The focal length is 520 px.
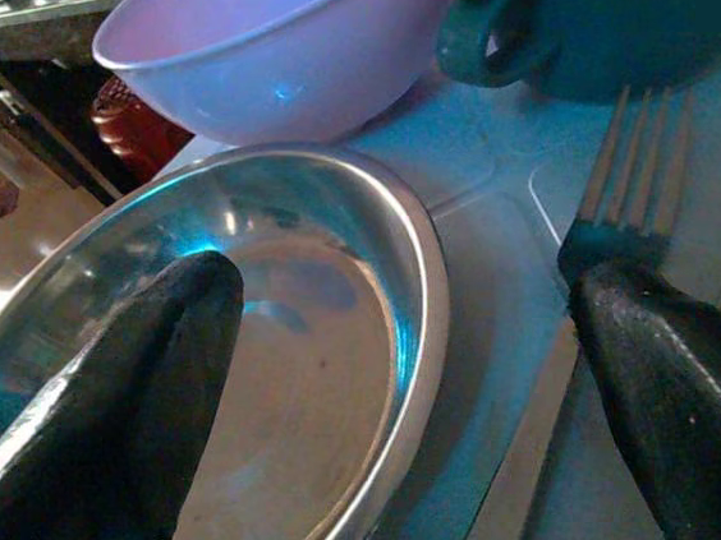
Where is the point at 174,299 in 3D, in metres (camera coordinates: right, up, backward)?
(-0.027, -0.004, -0.075)

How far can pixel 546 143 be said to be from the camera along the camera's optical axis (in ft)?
0.50

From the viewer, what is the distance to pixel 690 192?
0.12m

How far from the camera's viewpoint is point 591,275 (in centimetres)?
9.1

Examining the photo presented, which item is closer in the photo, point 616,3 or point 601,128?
point 616,3

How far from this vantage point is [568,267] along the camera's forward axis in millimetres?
123

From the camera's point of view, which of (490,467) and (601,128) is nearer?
(490,467)

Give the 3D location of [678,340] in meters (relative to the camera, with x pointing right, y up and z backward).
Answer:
(0.042, -0.009, -0.067)

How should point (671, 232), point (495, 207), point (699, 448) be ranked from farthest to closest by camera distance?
point (495, 207), point (671, 232), point (699, 448)

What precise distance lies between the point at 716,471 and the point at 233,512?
10.0 cm

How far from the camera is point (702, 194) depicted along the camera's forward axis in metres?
0.12

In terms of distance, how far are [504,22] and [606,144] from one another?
0.04 metres

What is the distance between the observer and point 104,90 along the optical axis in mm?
1101

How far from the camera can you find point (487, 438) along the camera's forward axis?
10.7 cm

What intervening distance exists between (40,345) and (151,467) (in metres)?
0.12

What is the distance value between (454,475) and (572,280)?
5.1cm

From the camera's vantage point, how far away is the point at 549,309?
119 mm

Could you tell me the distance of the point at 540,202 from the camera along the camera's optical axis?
5.51 inches

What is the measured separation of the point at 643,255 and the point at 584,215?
0.058ft

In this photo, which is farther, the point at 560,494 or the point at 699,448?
the point at 560,494

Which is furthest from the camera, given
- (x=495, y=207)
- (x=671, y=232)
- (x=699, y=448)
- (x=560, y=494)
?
(x=495, y=207)

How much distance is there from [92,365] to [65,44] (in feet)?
2.80

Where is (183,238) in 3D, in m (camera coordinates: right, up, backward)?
(-0.058, 0.011, -0.170)
